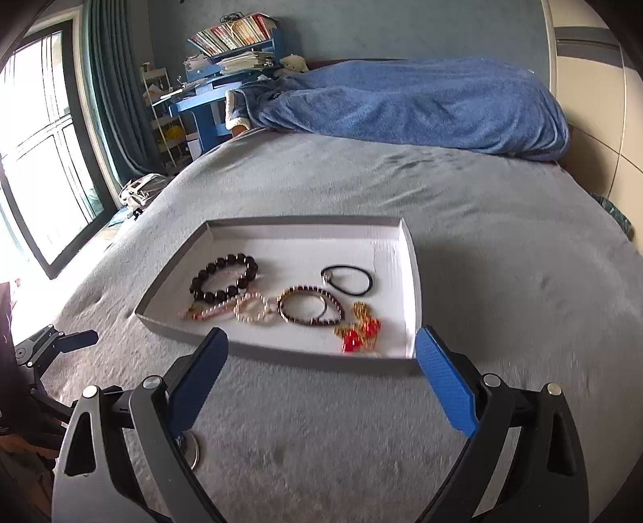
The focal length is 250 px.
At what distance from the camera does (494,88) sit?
571 mm

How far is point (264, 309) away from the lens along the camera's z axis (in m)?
0.254

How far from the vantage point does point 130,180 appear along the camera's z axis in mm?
1387

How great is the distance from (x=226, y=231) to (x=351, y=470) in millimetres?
345

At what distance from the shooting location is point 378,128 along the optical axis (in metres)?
0.778

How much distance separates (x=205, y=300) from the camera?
267mm

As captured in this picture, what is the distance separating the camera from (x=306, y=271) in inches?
11.70

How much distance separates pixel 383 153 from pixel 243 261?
51.9cm

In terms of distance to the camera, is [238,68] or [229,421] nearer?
[229,421]

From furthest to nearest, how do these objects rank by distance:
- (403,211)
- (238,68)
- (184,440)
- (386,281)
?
(238,68) > (403,211) > (386,281) > (184,440)

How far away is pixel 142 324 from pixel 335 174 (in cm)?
46.1

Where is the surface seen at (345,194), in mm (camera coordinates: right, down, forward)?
(46, -124, 450)

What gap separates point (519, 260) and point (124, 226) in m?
1.872

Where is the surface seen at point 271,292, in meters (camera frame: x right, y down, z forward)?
(-0.056, 0.035, 0.278)

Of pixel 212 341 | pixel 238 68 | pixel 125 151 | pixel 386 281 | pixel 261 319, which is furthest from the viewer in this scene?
pixel 125 151

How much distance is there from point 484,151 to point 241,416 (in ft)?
3.022

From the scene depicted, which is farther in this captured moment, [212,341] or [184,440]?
[184,440]

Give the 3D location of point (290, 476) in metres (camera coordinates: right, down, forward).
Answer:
(-0.022, 0.158, 0.132)

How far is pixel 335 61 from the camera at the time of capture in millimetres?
1240

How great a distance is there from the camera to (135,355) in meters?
0.219

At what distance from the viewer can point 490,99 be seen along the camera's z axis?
1.930ft

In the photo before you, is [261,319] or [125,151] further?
[125,151]

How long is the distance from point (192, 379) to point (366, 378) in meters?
0.156
